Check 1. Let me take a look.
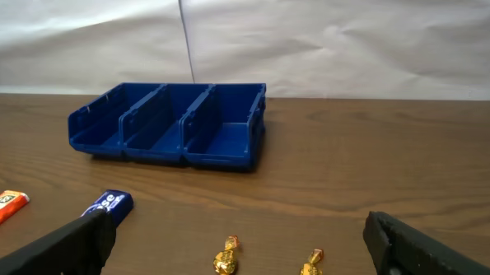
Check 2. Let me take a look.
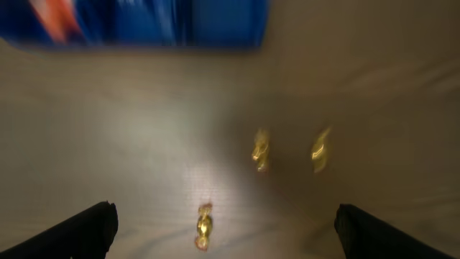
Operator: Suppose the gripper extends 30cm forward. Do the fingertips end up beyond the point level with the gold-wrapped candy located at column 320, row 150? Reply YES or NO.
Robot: YES
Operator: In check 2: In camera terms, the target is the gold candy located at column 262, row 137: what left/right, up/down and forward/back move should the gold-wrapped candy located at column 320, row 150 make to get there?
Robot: left by 7.9cm, then up by 1.8cm, then back by 0.4cm
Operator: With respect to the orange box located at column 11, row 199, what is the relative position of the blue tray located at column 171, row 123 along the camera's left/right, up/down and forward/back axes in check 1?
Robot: right by 17.0cm, then up by 10.6cm, then forward by 16.4cm
